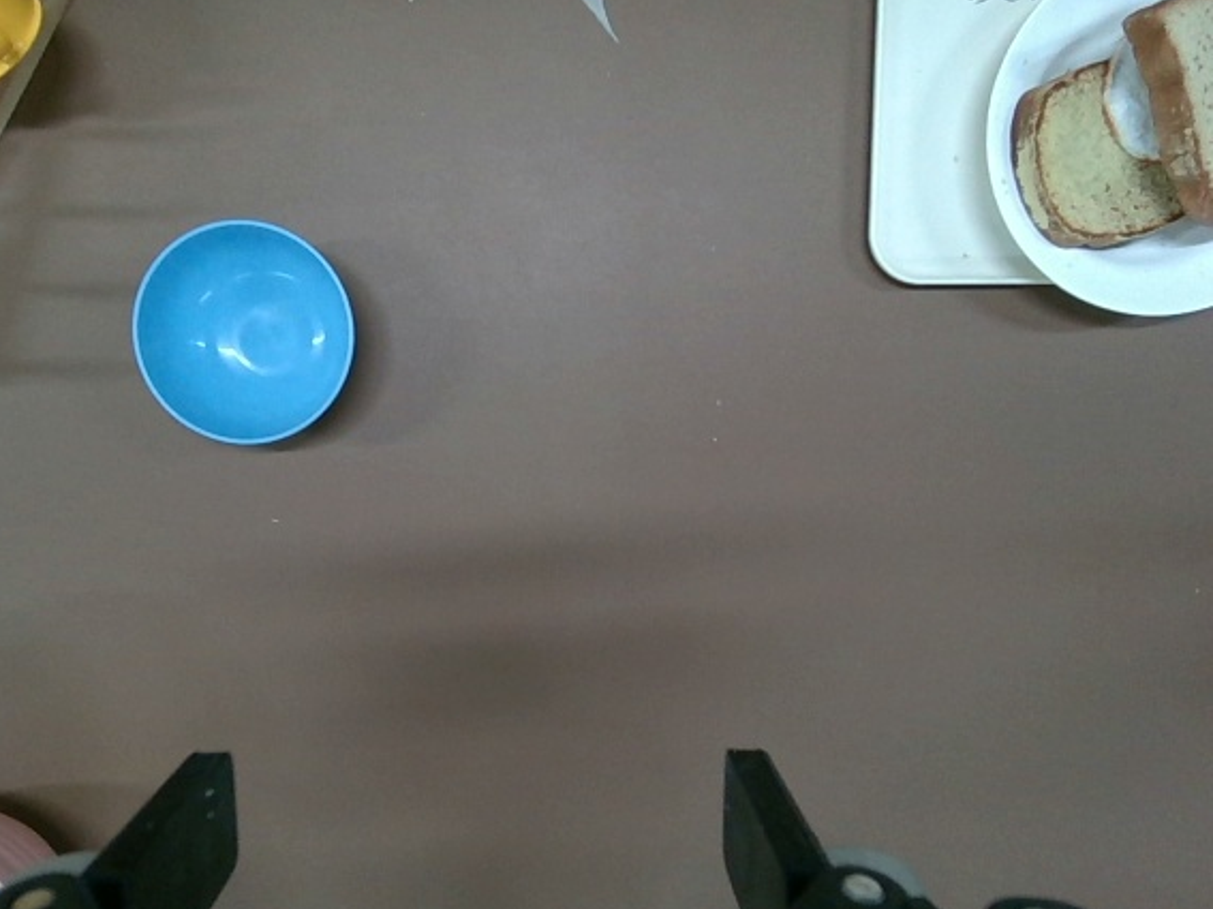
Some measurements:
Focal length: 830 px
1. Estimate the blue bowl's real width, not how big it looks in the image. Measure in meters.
0.132
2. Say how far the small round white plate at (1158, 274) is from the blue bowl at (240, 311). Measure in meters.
0.594
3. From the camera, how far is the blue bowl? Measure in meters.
0.538
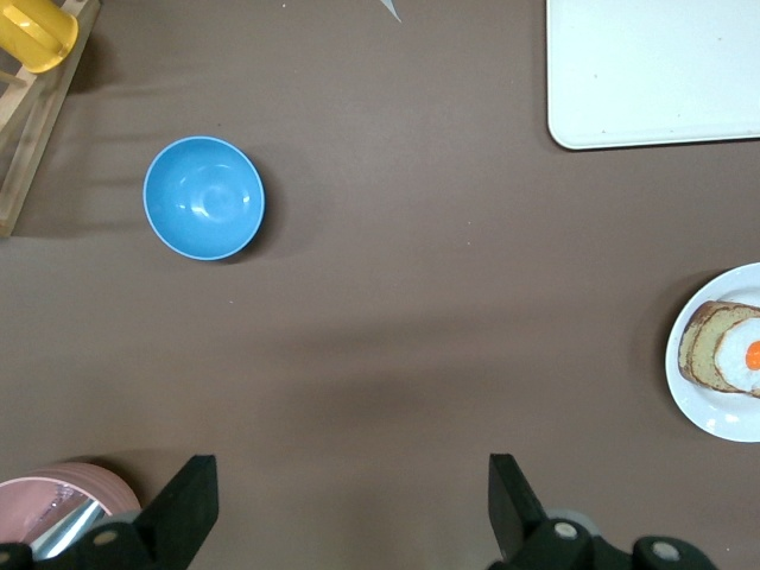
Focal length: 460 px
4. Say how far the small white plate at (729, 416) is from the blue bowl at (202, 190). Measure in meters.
0.701
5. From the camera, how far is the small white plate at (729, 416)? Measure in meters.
0.565
